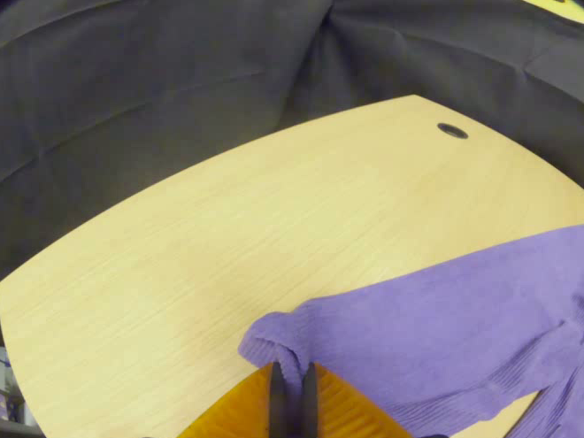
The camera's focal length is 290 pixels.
Query: how far is the purple garment located at x=524, y=342 from the pale wooden table located at x=188, y=264 in real life
Result: 0.281 metres
Query: Please tell me the depth of the purple garment located at x=524, y=342 as seen from the camera.
Result: 0.142 metres
Query: distance camera the pale wooden table located at x=188, y=264
Result: 0.214 metres
Query: What distance separates the surface at x=182, y=234 from the camera?
Result: 0.239 metres
Query: I want to know how far the surface at x=480, y=145 is from the surface at x=396, y=160.
Result: 0.203 metres
Query: Estimate the distance from the camera to the surface at x=228, y=311.
Result: 0.182 metres
Query: How far into the scene is the surface at x=396, y=160, counting from the camera?
Result: 0.323 metres
Query: If you stretched a string from the surface at x=528, y=181 straight to the surface at x=464, y=249, how long would it be?
Result: 0.249 metres
